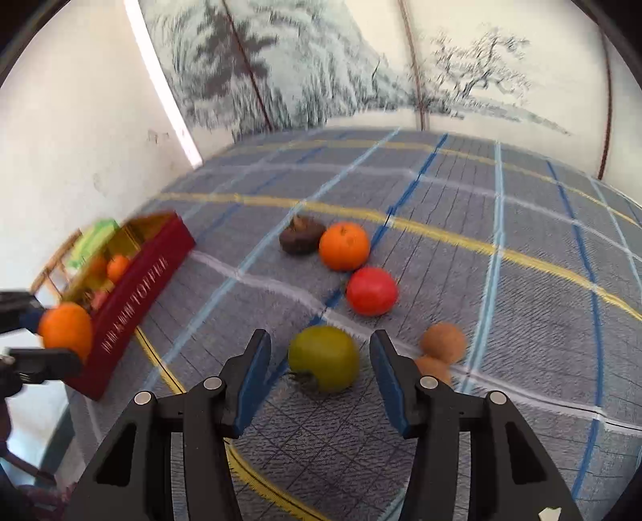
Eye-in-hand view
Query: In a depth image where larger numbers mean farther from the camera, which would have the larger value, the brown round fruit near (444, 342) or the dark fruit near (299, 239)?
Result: the dark fruit
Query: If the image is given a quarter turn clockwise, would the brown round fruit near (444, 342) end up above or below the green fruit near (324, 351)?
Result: below
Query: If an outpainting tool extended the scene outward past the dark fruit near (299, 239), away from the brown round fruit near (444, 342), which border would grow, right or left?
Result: left
